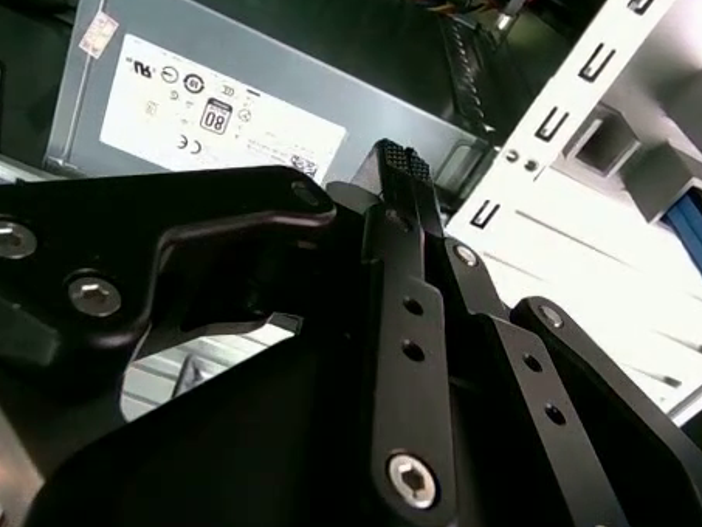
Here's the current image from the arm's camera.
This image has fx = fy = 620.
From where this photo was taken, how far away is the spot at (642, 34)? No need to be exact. ~17cm
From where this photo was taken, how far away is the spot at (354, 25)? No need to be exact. ~23cm
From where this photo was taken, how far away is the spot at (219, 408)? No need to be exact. ~7cm
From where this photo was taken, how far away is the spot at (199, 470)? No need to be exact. ~7cm
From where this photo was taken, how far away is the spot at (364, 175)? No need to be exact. ~16cm
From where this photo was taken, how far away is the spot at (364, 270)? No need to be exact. ~10cm
